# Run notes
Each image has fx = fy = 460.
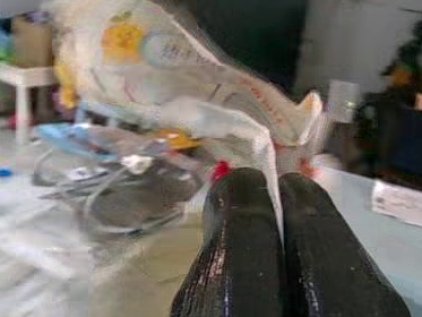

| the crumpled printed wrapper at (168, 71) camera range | 12.4 cm |
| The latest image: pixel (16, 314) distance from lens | 132.7 cm |
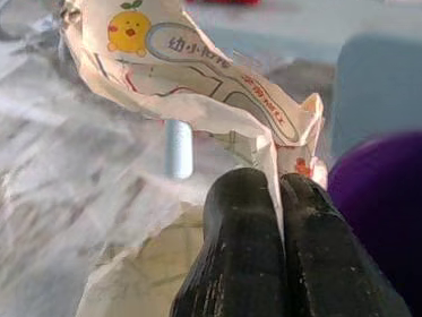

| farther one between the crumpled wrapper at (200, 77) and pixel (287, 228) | the crumpled wrapper at (200, 77) |
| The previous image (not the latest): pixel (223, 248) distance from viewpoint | 6.7 cm |
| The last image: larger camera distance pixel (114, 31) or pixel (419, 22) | pixel (419, 22) |
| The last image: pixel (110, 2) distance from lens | 12.9 cm |
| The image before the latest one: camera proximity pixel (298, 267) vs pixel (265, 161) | pixel (298, 267) |
